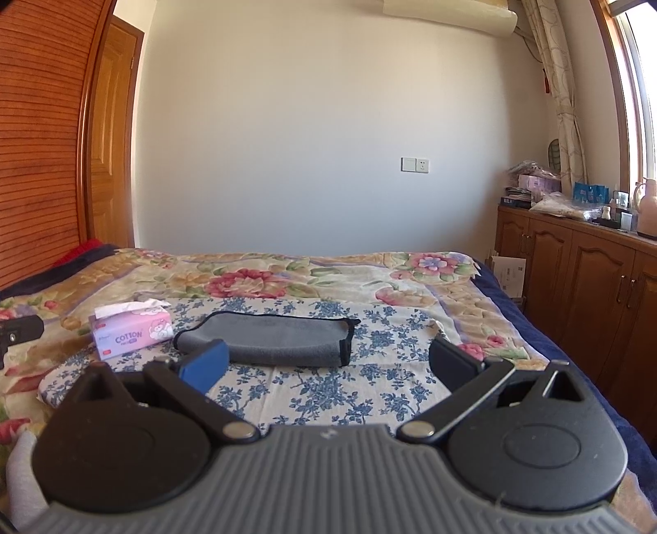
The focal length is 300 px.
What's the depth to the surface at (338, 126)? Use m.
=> 1.655
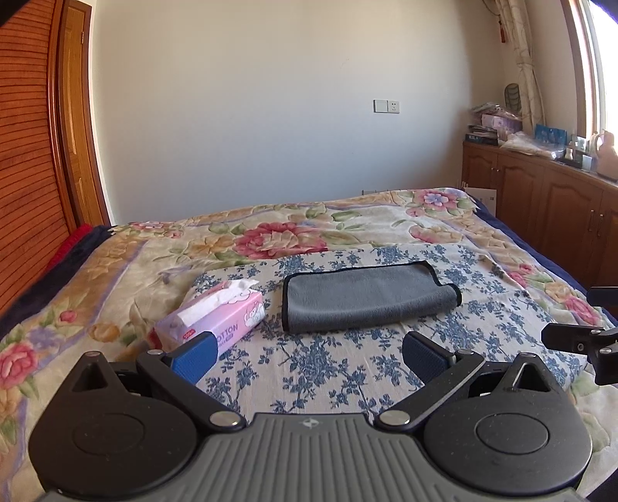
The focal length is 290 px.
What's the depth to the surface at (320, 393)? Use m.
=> 0.321
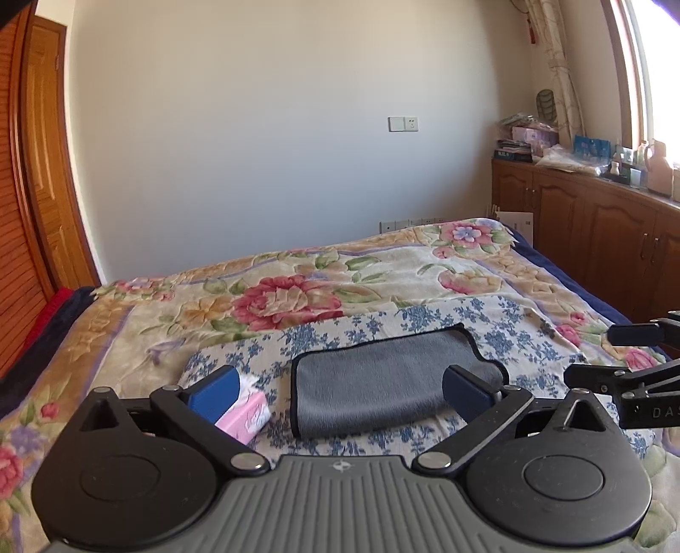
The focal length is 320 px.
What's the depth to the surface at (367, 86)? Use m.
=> 1.395
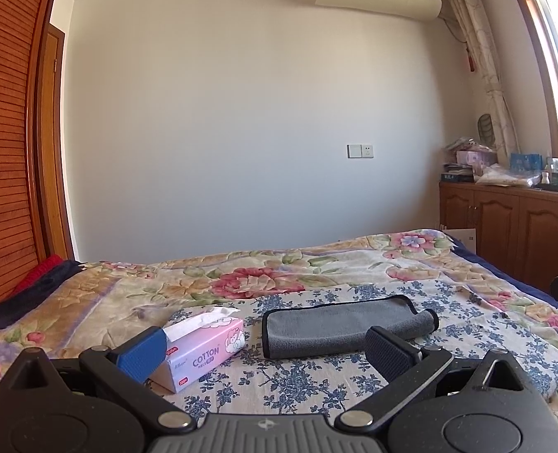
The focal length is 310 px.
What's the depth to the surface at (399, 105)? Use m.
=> 1.808
